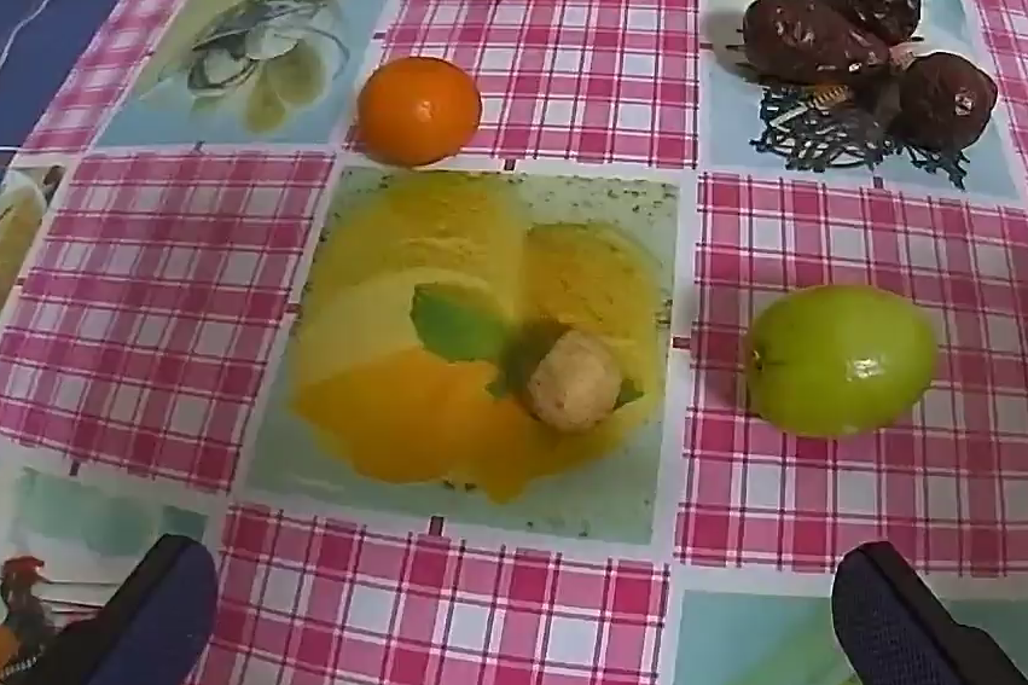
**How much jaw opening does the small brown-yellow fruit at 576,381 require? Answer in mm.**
The small brown-yellow fruit at 576,381: about 22 millimetres.

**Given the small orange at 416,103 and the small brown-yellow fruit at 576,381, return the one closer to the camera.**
The small brown-yellow fruit is closest.

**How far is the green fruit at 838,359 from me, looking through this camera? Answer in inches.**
That's 6.4 inches.

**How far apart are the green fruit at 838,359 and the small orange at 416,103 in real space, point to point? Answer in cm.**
Estimated: 14.4 centimetres.

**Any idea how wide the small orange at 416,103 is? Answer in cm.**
Just about 3.9 centimetres.

